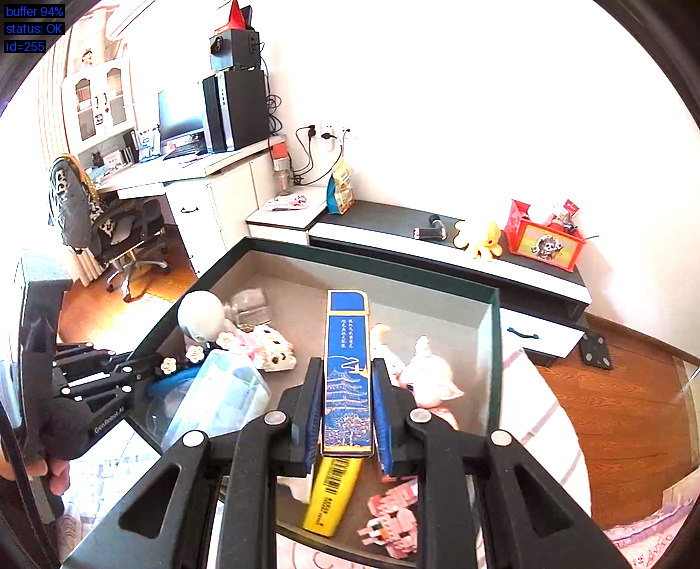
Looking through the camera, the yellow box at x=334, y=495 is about 14.3 centimeters away.
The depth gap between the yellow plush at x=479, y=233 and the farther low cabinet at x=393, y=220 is 23.5 centimeters.
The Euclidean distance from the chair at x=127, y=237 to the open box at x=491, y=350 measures 182.4 centimeters.
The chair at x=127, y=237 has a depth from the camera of 121.9 centimeters.
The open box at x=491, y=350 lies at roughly 19.1 centimeters from the camera.
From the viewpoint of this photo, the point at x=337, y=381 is 10.1 centimeters away.
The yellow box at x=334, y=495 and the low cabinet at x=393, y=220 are 108.4 centimeters apart.
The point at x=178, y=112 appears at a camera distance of 102.6 centimeters.
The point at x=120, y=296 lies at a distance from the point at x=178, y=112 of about 127.5 centimeters.
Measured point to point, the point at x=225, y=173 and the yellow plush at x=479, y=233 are 98.3 centimeters apart.
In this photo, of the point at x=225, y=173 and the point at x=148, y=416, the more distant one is the point at x=225, y=173.
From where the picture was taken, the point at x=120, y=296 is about 141.6 centimeters away.
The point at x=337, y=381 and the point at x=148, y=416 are 18.6 centimeters apart.
